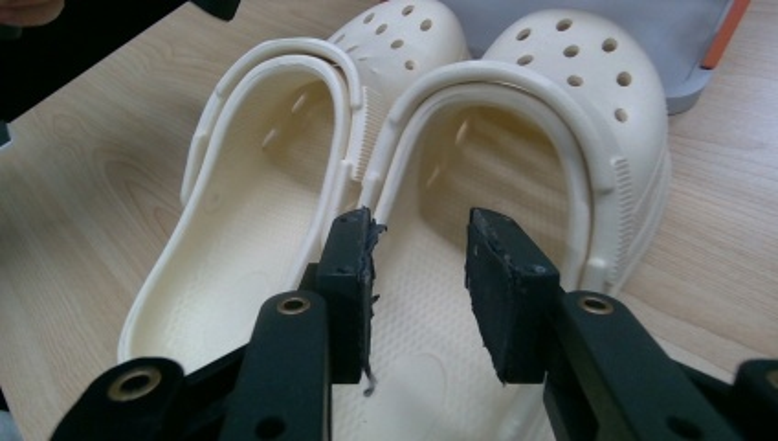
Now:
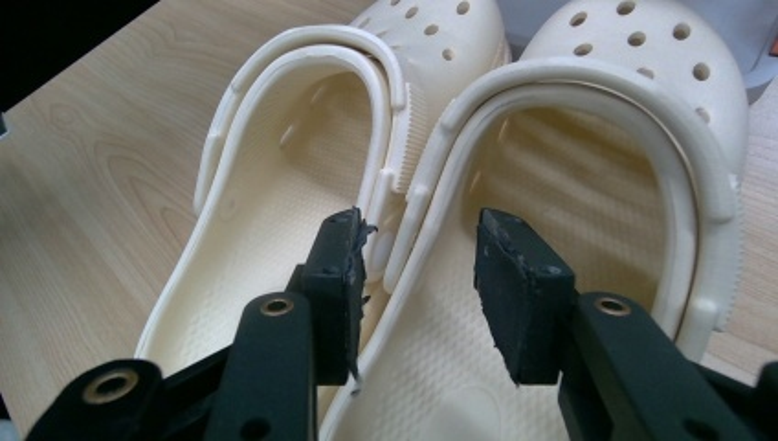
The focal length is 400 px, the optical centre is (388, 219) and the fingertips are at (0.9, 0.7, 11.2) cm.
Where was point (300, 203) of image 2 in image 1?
[279, 198]
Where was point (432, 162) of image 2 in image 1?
[382, 152]
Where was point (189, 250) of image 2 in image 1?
[174, 239]
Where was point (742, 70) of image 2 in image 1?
[663, 79]
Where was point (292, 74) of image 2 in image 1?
[269, 80]
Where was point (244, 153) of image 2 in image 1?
[227, 151]
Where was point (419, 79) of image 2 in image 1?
[379, 85]
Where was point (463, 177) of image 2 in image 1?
[411, 166]
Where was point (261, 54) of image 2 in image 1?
[242, 62]
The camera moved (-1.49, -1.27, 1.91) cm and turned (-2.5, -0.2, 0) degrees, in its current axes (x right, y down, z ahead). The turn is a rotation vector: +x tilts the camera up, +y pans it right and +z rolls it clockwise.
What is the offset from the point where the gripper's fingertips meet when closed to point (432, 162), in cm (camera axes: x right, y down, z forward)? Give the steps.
Match in image 1: (382, 152)
Lens distortion: small
With the camera's turn undone = (382, 152) rotated by (2.5, 0.2, 0) degrees = (383, 134)
Parallax in x = 383 − 432 = -49 px
Pixels from centre = 383 − 388 = -5 px
Depth = (focal length × move right − pixels from centre × move ahead) ÷ parallax = (400 × (-1.49) − (-5) × 1.91) ÷ (-49) = (-596 − (-9.55)) ÷ (-49) = -586.45 ÷ (-49) = 12.0 cm
Right of the camera = (x − centre x) × depth ÷ focal length = (432 − 388) × 12.0 ÷ 400 = 1.3 cm
Down from the camera = (y − centre y) × depth ÷ focal length = (162 − 219) × 12.0 ÷ 400 = -1.7 cm
From the fingertips = (right, down, depth) − fingertips = (1.3, -1.7, 12.0) − (0.9, 0.7, 11.2) = (0.4, -2.4, 0.8) cm
Between the fingers? no
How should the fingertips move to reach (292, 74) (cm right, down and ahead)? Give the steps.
Match in image 1: (269, 80)
Lens distortion: small
With the camera's turn undone = (269, 80) rotated by (2.5, 0.2, 0) degrees = (269, 60)
Parallax in x = 269 − 292 = -23 px
Pixels from centre = 269 − 388 = -119 px
Depth = (focal length × move right − pixels from centre × move ahead) ÷ parallax = (400 × (-1.49) − (-119) × 1.91) ÷ (-23) = (-596 − (-227.29)) ÷ (-23) = -368.71 ÷ (-23) = 16.0 cm
Right of the camera = (x − centre x) × depth ÷ focal length = (292 − 388) × 16.0 ÷ 400 = -3.8 cm
Down from the camera = (y − centre y) × depth ÷ focal length = (74 − 219) × 16.0 ÷ 400 = -5.8 cm
From the fingertips = (right, down, depth) − fingertips = (-3.8, -5.8, 16.0) − (0.9, 0.7, 11.2) = (-4.7, -6.5, 4.8) cm
Between the fingers? no
